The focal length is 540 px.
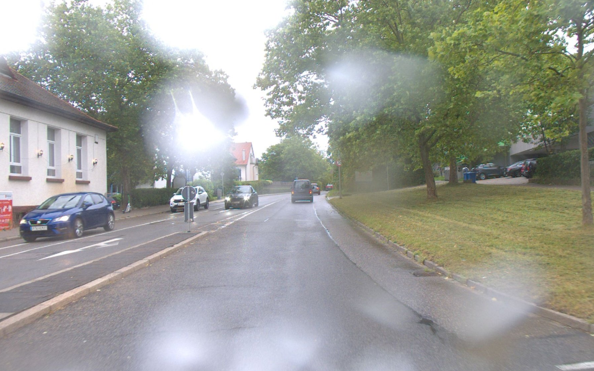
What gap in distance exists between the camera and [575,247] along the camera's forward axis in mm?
10148

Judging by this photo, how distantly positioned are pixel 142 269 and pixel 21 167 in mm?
17479

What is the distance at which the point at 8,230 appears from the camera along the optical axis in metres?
21.3

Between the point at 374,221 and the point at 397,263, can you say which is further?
the point at 374,221

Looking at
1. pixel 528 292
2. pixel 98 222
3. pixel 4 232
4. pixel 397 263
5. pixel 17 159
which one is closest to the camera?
pixel 528 292

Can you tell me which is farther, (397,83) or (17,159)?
(17,159)

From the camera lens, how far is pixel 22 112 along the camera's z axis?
2354 centimetres

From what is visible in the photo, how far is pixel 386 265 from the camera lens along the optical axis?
10.3 meters

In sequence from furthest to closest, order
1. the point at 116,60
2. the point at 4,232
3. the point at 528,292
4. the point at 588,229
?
1. the point at 116,60
2. the point at 4,232
3. the point at 588,229
4. the point at 528,292

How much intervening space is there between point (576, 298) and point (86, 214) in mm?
15599

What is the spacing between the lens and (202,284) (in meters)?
8.06

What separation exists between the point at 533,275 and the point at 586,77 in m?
6.39

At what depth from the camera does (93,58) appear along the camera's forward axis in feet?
115

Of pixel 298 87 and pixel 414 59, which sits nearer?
pixel 414 59

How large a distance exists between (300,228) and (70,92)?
2166cm

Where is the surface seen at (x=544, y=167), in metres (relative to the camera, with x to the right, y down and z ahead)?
(17.24, -1.21, 37.28)

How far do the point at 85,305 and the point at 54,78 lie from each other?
30.1m

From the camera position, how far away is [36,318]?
5907mm

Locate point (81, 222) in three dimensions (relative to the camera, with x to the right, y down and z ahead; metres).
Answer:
(-7.12, 1.17, 17.83)

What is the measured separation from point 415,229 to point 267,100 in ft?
53.3

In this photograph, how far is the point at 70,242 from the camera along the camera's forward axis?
16060 mm

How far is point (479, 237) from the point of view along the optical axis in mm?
12520

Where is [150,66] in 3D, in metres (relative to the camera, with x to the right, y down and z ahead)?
(-10.12, -7.86, 37.31)
